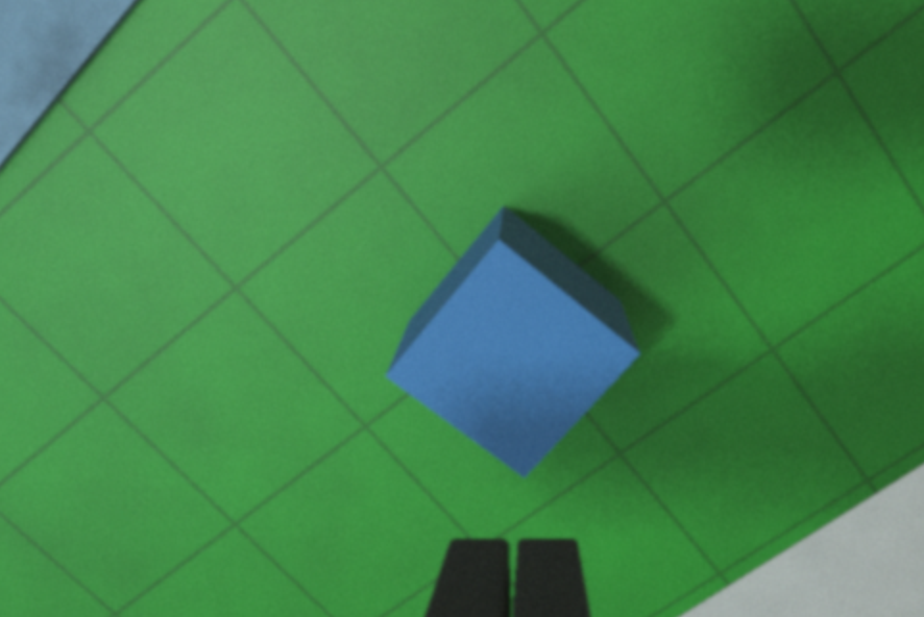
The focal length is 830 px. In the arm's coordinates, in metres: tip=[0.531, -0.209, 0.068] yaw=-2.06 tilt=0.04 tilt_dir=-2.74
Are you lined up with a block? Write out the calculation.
Block: pixel (513, 345)
Going straight down, the gripper lands at: (518, 378)
Gap right in the image: about -0.002 m
Gap up in the image: about 0.007 m
Image right, in the arm's axes = (cos(yaw), sin(yaw)) = (cos(-2.06), sin(-2.06)) = (-0.470, -0.883)
Image up, in the arm's axes = (-sin(yaw), cos(yaw)) = (0.883, -0.470)
Move = gap right * image right + gap up * image up = -0.002 * (-0.470, -0.883) + 0.007 * (0.883, -0.470) = (0.007, -0.002) m
Target = tip + move = (0.531, -0.209) + (0.007, -0.002) = (0.538, -0.211) m
Distance to move = sqrt(0.007^2 + (-0.002)^2) = 0.007 m
Lined up (within 0.02 m)? 0.007 < 0.02, so yes
